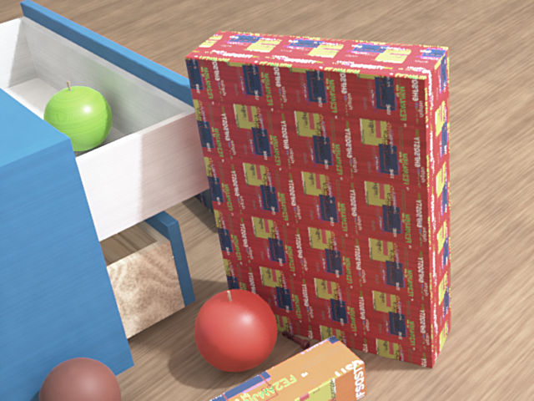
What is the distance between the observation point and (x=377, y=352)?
0.73 meters

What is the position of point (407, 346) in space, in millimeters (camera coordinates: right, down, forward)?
(121, 125, 713)

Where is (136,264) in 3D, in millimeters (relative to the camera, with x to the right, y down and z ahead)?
(-118, 58, 751)

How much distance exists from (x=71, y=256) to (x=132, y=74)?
0.22 meters

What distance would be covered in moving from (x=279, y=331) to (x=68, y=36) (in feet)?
1.33

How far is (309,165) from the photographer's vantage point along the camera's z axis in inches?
25.88

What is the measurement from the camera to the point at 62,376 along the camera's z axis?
668 millimetres

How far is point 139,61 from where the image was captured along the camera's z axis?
79.6cm

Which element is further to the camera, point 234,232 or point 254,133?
point 234,232

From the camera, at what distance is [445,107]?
0.63 meters

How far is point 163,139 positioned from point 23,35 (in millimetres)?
390

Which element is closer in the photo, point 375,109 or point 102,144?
point 375,109

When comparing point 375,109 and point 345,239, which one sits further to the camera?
point 345,239

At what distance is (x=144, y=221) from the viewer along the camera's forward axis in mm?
797

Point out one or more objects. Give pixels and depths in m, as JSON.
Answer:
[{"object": "box", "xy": [332, 184], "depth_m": 0.656}]

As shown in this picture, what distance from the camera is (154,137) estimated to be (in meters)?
0.71

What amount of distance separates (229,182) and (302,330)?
0.524ft

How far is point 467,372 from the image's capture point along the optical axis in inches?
27.81
